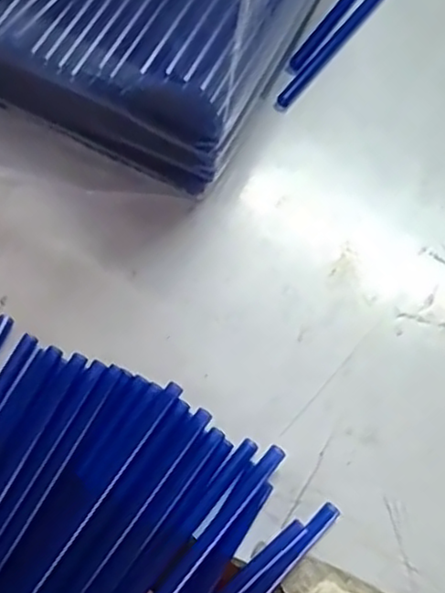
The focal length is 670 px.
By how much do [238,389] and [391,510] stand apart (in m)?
0.097

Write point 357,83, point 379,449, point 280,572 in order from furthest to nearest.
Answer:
1. point 357,83
2. point 379,449
3. point 280,572

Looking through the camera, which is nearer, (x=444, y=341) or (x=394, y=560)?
(x=394, y=560)

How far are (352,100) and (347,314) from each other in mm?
145

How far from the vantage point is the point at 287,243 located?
15.46 inches

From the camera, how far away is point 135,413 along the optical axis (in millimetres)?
334

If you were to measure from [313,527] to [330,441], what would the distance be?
4.5 centimetres

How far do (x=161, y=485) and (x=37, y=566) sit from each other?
0.067 metres

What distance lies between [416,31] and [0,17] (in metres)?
0.275

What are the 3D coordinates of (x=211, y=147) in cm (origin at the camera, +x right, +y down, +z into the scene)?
(-0.6, -7.5, 34.4)

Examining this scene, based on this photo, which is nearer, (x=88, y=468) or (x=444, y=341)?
(x=88, y=468)

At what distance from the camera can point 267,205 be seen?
0.400 metres

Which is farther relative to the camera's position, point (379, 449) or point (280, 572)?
point (379, 449)

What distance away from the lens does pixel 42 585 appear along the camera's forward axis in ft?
0.968

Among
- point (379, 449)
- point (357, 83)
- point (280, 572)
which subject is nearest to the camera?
point (280, 572)

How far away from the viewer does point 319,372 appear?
1.190 ft

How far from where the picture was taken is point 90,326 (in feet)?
1.188

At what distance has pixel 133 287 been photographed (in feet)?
1.222

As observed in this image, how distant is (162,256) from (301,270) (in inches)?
3.15

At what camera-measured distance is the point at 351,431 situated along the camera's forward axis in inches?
13.85

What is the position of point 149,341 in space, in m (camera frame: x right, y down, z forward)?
(-0.040, 0.025, 0.362)

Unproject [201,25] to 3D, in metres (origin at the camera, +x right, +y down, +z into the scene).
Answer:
(-0.010, -0.118, 0.297)

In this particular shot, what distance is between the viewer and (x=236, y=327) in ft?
1.215
